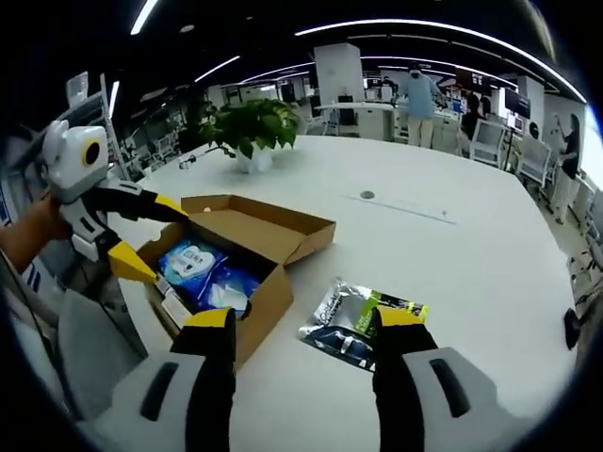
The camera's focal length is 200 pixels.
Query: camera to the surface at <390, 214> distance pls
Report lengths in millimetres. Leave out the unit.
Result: 431
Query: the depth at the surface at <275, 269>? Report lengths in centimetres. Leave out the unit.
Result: 23.2
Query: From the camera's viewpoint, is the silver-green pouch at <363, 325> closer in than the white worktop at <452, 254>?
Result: Yes.
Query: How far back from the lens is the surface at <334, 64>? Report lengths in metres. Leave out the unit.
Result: 4.127
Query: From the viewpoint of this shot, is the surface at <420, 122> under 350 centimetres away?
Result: Yes.
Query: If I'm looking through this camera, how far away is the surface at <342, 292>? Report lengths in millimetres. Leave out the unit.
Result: 293
